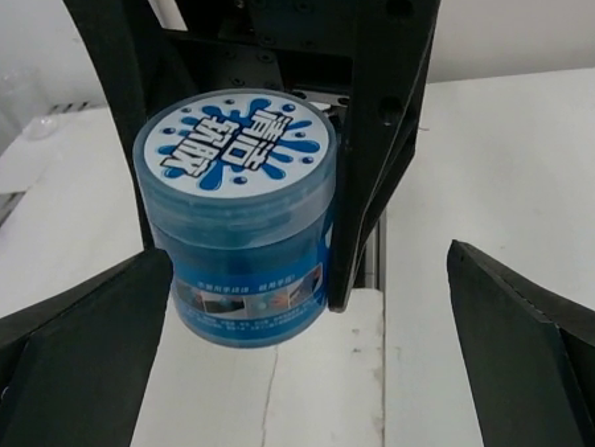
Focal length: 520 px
Question: I need to know which is nearer the camera, the surface at 548,336 or the surface at 505,64.
Answer: The surface at 548,336.

Question: Could you estimate how far the surface at 151,118 is from the camera?
Answer: Roughly 17.5 centimetres.

Question: Which is farther away in this picture, the surface at 144,121 or the surface at 516,217?
Answer: The surface at 516,217.

Question: how far away is the surface at 280,188 from the camera in this shot
Answer: Roughly 14.8 centimetres.

Question: Guess how far the surface at 427,180 is from the lens.
Answer: Roughly 59.9 centimetres.

Question: distance the surface at 280,188 and the surface at 505,64
Answer: Roughly 72.0 centimetres.

Question: Give the 3D distance separating the surface at 548,336 and the surface at 144,121.
Answer: Roughly 14.8 centimetres.

